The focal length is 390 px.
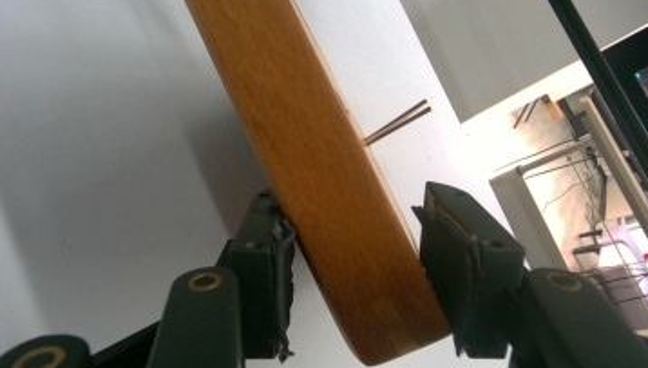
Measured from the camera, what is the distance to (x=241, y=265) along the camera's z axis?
0.240 ft

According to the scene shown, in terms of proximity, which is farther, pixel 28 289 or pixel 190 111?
pixel 190 111

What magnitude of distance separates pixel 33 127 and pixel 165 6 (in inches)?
3.77

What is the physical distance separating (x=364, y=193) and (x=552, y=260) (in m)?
1.771

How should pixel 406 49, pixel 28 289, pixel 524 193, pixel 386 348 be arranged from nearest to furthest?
pixel 386 348, pixel 28 289, pixel 406 49, pixel 524 193

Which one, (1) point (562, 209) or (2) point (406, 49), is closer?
(2) point (406, 49)

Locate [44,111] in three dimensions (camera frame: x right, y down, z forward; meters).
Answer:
(-0.095, -0.025, 0.134)

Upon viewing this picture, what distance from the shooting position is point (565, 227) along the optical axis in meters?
2.988

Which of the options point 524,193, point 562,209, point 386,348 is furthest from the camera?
point 562,209

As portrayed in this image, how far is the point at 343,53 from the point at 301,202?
0.245 metres

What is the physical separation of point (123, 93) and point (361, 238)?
0.404ft

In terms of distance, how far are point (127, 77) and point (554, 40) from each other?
163.5 cm

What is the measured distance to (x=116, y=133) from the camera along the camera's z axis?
15.0cm

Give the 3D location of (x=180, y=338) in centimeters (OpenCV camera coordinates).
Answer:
(-2.1, 2.2, 5.6)

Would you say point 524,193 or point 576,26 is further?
point 524,193

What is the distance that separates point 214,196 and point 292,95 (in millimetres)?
90

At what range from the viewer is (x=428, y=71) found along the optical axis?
0.448m

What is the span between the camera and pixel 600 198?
330.6cm

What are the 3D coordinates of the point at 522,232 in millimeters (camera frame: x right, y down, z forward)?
(831, 205, 1635)

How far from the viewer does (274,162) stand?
0.093 m

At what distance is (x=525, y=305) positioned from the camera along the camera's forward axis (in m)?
0.067

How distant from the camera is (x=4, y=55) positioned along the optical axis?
0.132 meters

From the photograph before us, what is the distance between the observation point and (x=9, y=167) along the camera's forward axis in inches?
4.74
